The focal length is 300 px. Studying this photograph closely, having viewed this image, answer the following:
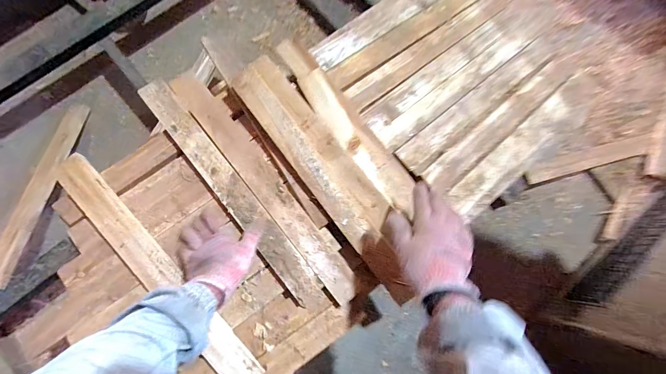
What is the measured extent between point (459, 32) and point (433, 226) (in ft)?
1.631

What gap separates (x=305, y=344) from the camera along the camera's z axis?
522mm

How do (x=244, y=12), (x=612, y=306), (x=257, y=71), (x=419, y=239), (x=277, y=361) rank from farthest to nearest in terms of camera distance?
(x=244, y=12)
(x=612, y=306)
(x=257, y=71)
(x=277, y=361)
(x=419, y=239)

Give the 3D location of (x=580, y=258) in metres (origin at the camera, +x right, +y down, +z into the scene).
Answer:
(0.694, 0.200, 0.850)

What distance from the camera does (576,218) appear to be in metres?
0.896

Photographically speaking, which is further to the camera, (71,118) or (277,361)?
(71,118)

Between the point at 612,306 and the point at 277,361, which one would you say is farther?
the point at 612,306

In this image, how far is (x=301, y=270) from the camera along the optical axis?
1.729 ft

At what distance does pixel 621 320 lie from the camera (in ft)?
2.002

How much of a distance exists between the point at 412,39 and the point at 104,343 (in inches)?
27.98

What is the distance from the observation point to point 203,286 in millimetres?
382

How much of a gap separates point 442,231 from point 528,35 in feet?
1.915

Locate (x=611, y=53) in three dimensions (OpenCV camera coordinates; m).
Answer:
(0.938, -0.449, 1.024)

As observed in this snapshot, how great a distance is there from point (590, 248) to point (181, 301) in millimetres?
1049

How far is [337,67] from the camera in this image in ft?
2.073

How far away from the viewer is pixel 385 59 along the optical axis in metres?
0.647

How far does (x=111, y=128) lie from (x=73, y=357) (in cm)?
83.9

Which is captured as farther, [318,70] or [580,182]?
[580,182]

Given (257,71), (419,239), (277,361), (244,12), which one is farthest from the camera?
(244,12)

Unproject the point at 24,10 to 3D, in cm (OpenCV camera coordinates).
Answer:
(-89.5, -51.2, 88.0)

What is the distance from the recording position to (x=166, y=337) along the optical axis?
1.027 feet

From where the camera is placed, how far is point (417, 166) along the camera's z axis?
2.006ft

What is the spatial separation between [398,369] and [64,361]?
715 millimetres
